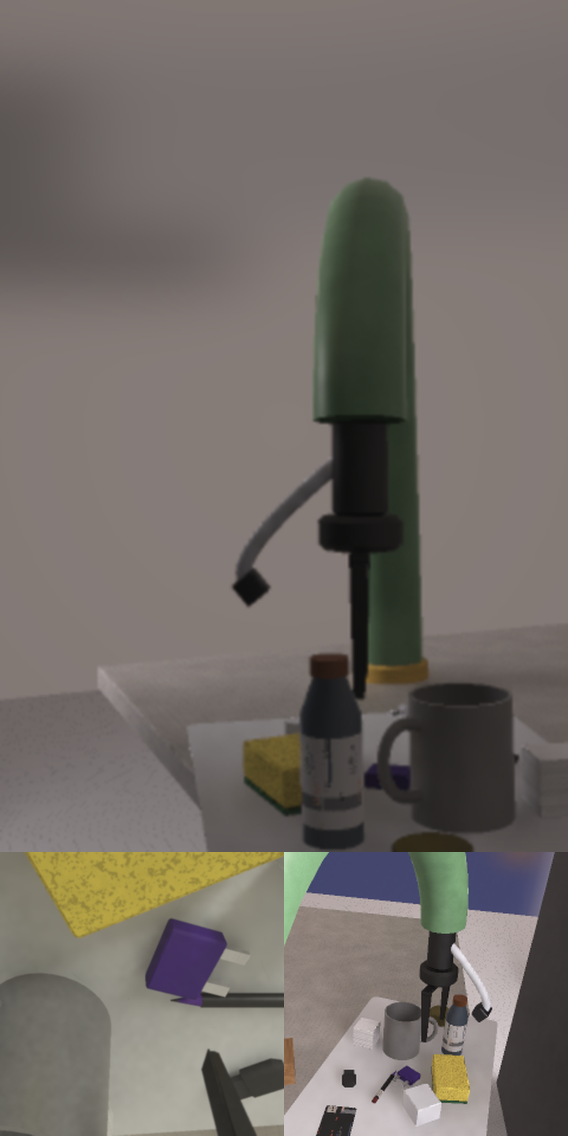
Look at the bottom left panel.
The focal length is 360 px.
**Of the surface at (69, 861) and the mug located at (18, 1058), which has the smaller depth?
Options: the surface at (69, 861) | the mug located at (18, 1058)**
the surface at (69, 861)

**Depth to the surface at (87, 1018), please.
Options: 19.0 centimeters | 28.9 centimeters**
19.0 centimeters

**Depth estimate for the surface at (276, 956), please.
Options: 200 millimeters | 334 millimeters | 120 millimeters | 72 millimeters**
200 millimeters

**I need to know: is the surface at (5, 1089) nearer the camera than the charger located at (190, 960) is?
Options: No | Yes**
Yes

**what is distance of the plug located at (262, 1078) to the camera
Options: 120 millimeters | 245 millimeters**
245 millimeters

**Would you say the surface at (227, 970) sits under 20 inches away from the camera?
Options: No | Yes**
Yes

